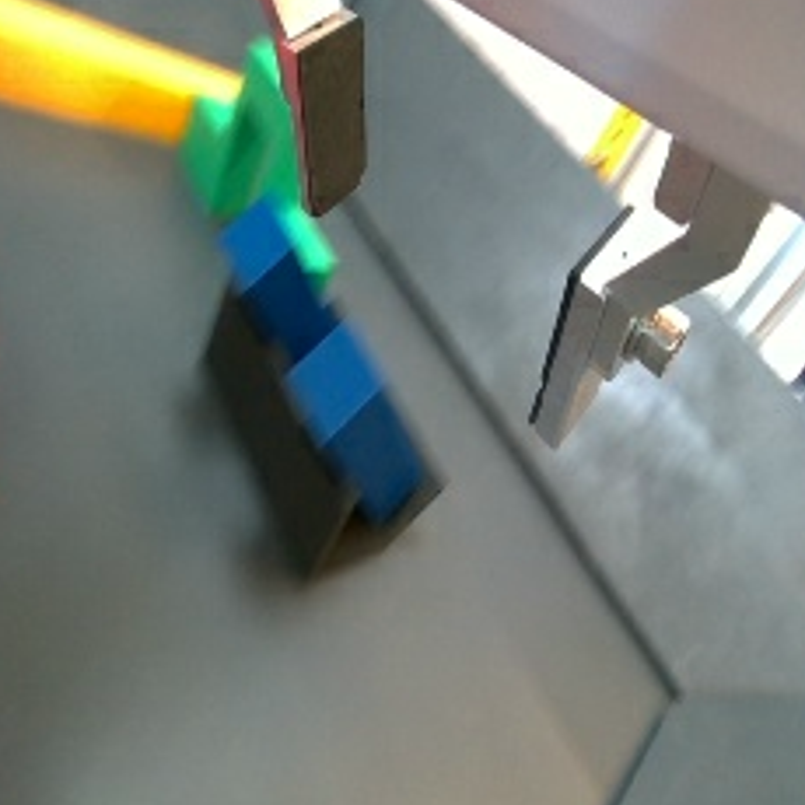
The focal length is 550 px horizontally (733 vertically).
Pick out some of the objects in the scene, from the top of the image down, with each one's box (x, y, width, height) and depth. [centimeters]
green block: [242, 38, 59, 165]; 35.6 cm
green block: [178, 98, 56, 116]; 40.4 cm
yellow block: [584, 105, 60, 77]; 56.0 cm
blue block: [220, 200, 116, 160]; 24.7 cm
green block: [280, 203, 60, 91]; 36.2 cm
black block: [206, 290, 235, 284]; 25.2 cm
blue block: [287, 326, 137, 199]; 22.1 cm

